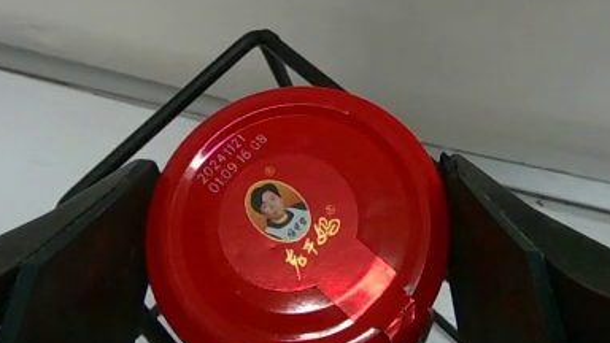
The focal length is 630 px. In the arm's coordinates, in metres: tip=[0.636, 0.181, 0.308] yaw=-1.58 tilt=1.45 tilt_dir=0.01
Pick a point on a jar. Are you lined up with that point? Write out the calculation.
Jar: at (296, 237)
Spot straight below the gripper: (300, 171)
Gap right in the picture ≈ 0.002 m
Gap up in the picture ≈ -0.021 m
Picture right, in the arm's axes = (cos(yaw), sin(yaw)) = (cos(-1.58), sin(-1.58)) = (-0.009, -1.000)
Picture up, in the arm's axes = (-sin(yaw), cos(yaw)) = (1.000, -0.009)
Move = gap right × picture right + gap up × picture up = 0.002 × (-0.009, -1.000) + (-0.021) × (1.000, -0.009) = (-0.021, -0.002) m
New position = tip + move = (0.636, 0.181) + (-0.021, -0.002) = (0.615, 0.179) m
Length of the move = √((-0.021)² + (-0.002)²) = 0.021 m
Lined up (within 0.02 m)? 0.021 ≥ 0.02, so no
